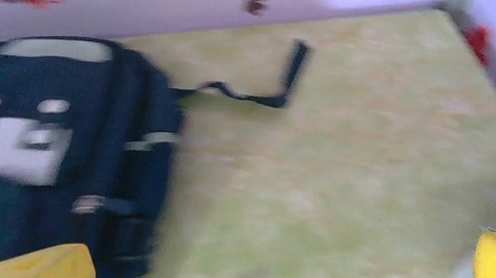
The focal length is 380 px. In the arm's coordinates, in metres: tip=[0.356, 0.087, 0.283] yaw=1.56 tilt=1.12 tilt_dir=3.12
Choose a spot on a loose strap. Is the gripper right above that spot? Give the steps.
Loose strap: at (271, 101)
Where the gripper would land: below the picture
Offset right in the picture ≈ -0.007 m
Offset up in the picture ≈ 0.269 m
Picture right, in the arm's axes = (cos(yaw), sin(yaw)) = (cos(1.56), sin(1.56)) = (0.011, 1.000)
Picture up, in the arm's axes = (-sin(yaw), cos(yaw)) = (-1.000, 0.011)
Move = offset right × picture right + offset up × picture up = -0.007 × (0.011, 1.000) + 0.269 × (-1.000, 0.011) = (-0.269, -0.004) m
Target = tip + move = (0.356, 0.087) + (-0.269, -0.004) = (0.087, 0.083) m
Length of the move = √((-0.269)² + (-0.004)²) = 0.269 m
Lined up (within 0.02 m)? 0.269 ≥ 0.02, so no
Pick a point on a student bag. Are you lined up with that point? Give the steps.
Student bag: at (47, 157)
Where the gripper would land: below the picture
Offset right in the picture ≈ -0.187 m
Offset up in the picture ≈ 0.136 m
Picture right, in the arm's axes = (cos(yaw), sin(yaw)) = (cos(1.56), sin(1.56)) = (0.011, 1.000)
Picture up, in the arm's axes = (-sin(yaw), cos(yaw)) = (-1.000, 0.011)
Move = offset right × picture right + offset up × picture up = -0.187 × (0.011, 1.000) + 0.136 × (-1.000, 0.011) = (-0.138, -0.186) m
Target = tip + move = (0.356, 0.087) + (-0.138, -0.186) = (0.218, -0.099) m
Length of the move = √((-0.138)² + (-0.186)²) = 0.232 m
Lined up (within 0.02 m)? 0.232 ≥ 0.02, so no
